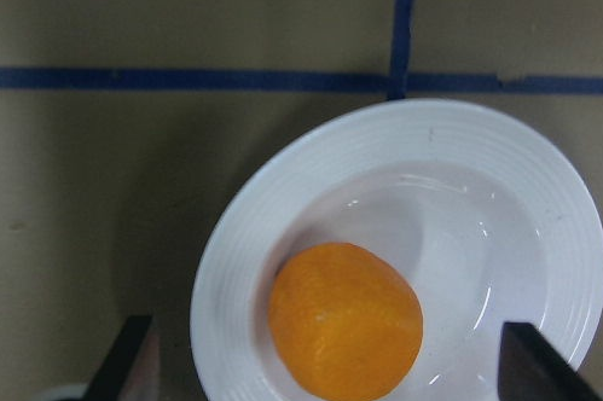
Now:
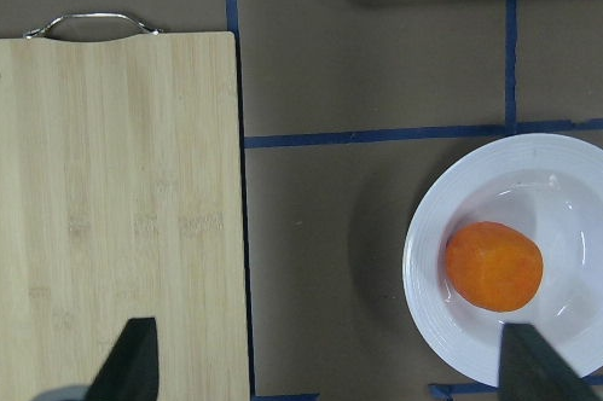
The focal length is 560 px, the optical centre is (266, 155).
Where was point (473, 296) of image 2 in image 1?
[302, 381]
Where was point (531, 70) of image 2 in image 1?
out of view
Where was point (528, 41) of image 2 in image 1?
out of view
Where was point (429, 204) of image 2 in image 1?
[240, 218]
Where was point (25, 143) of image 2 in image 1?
out of view
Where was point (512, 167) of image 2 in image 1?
[391, 156]
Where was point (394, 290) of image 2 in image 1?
[191, 337]
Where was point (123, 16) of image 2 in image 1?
out of view
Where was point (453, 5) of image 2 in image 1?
out of view
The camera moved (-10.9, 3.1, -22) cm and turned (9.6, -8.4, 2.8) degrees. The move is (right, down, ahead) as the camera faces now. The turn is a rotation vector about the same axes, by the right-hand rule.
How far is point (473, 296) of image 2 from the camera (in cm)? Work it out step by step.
Match in image 1: (302, 381)
Lens distortion: small
Without the rotation = (302, 381) rotated by (-9.6, 8.4, -2.8) degrees = (408, 502)
Shift in y = 502 − 296 = 206 px
Pixels from centre = 502 − 155 = 347 px
Depth = (focal length × move down − pixels from centre × move ahead) ÷ shift = (560 × 3.1 − 347 × (-22)) ÷ 206 = (1736 − (-7634)) ÷ 206 = 9370 ÷ 206 = 45.5 cm
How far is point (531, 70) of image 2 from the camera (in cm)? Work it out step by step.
Match in image 1: out of view, so can't triangulate
Depth ≈ 49.4 cm
